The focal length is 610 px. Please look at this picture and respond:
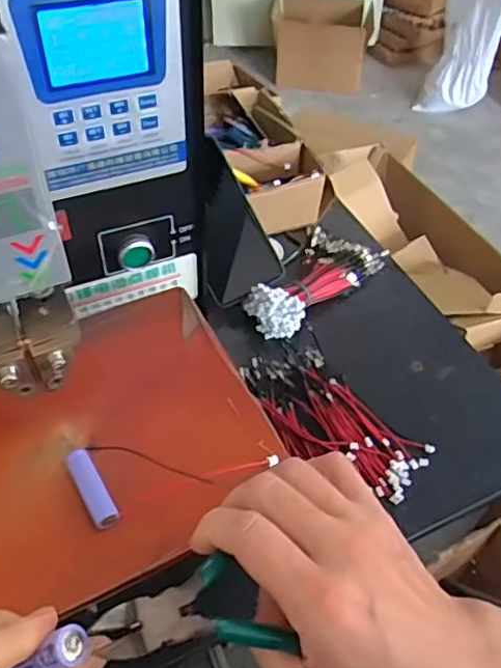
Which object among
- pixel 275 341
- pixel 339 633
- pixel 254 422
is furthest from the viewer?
pixel 275 341

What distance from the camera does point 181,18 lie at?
0.38 m

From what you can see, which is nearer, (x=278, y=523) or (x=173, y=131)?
(x=278, y=523)

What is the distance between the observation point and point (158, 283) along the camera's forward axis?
54.1 cm

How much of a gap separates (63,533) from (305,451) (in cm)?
22.7

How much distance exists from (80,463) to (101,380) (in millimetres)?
76

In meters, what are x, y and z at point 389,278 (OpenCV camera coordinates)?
(0.161, -0.065, 0.699)

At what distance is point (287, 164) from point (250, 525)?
0.56m

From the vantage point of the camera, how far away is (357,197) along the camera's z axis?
143.1 cm

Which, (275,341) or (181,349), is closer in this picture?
(181,349)

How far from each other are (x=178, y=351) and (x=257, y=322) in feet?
0.62

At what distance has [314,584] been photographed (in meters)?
0.23

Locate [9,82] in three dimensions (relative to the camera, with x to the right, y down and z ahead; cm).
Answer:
(-9.5, -10.0, 24.2)

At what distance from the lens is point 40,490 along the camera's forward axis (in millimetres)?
377

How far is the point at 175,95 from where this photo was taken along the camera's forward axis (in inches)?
16.32

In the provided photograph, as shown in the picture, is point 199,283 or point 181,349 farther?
point 199,283

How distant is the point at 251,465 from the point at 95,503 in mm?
96

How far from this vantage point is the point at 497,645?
256 mm

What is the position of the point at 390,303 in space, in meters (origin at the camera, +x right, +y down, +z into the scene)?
(0.156, -0.034, 0.670)

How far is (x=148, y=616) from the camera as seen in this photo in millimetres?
230

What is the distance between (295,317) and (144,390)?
0.22 m

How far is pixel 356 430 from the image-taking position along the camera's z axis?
544mm

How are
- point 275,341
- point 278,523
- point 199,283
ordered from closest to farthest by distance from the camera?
point 278,523 < point 199,283 < point 275,341
